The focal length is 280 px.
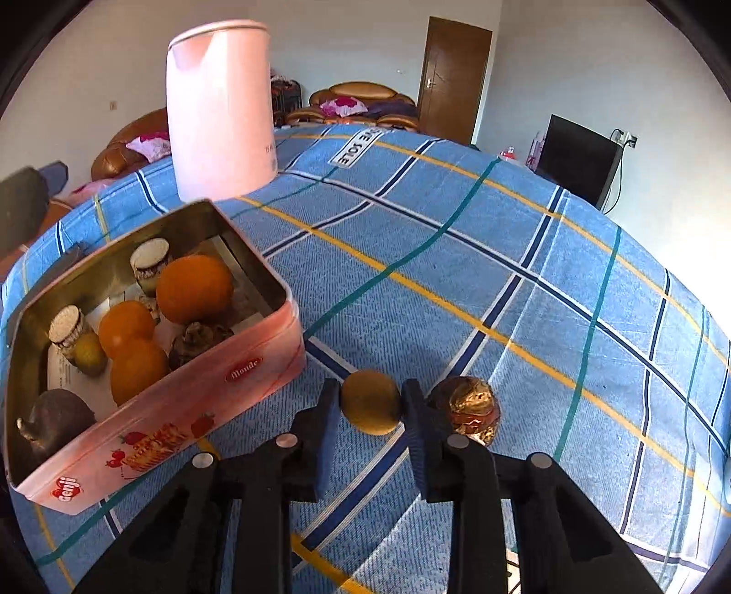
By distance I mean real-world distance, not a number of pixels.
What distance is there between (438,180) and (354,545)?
29.6 cm

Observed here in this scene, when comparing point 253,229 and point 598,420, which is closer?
point 598,420

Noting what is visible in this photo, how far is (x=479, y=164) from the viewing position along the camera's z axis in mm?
251

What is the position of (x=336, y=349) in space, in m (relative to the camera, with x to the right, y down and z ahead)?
(-0.018, 0.019, 0.151)

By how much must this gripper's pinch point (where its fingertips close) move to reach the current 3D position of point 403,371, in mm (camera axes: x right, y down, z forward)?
(17, -7, 16)

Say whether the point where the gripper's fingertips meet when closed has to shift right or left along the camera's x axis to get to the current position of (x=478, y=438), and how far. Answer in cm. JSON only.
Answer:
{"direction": "right", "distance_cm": 4.6}

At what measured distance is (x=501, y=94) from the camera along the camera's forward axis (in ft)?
7.616

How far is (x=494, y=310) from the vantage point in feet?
0.591

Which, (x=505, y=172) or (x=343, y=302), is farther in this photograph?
(x=505, y=172)

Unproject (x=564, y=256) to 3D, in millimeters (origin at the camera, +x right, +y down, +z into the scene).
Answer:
(174, -52, 202)

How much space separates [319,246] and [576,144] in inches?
67.61

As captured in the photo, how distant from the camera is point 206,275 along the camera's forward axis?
0.127 metres

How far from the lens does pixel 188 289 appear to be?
0.399ft

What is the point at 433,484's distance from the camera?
62 millimetres

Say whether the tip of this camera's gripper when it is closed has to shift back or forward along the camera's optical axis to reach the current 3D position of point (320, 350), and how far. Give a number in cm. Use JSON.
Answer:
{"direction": "forward", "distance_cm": 2.1}

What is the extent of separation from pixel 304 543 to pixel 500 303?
18.8 centimetres

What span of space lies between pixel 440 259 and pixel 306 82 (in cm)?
425.9

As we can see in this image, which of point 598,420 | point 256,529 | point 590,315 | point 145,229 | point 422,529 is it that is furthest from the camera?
point 590,315

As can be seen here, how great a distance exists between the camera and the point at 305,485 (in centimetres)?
6.1

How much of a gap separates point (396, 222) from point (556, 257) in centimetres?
14.9

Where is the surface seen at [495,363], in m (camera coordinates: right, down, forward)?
(0.074, 0.029, 0.151)

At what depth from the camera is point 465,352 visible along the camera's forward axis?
15.5cm

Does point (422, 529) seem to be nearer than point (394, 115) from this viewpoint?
Yes

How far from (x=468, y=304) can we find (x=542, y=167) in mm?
1959

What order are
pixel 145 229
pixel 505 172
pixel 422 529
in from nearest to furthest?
pixel 422 529, pixel 145 229, pixel 505 172

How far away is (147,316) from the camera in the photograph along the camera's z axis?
0.126 m

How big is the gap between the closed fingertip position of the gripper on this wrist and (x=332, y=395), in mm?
31
